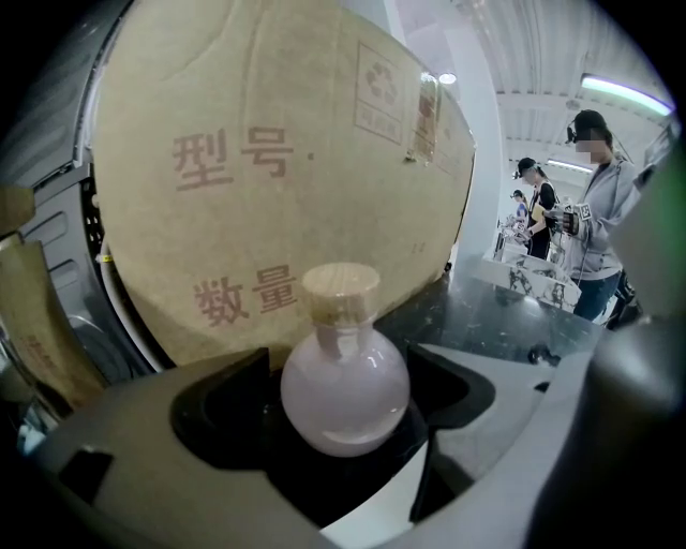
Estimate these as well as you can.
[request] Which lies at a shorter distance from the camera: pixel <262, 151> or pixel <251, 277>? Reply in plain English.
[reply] Pixel <262, 151> is the nearer one.
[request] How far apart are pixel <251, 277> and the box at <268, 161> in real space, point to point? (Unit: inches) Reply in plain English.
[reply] About 2.5 in.
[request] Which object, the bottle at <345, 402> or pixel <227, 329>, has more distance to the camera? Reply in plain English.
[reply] Pixel <227, 329>, by depth.
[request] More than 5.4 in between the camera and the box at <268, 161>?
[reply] no
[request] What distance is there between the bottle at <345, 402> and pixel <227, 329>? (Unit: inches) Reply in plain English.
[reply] ~3.3 in
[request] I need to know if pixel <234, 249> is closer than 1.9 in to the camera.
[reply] no
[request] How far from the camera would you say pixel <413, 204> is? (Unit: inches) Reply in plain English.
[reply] Depth: 6.0 in.
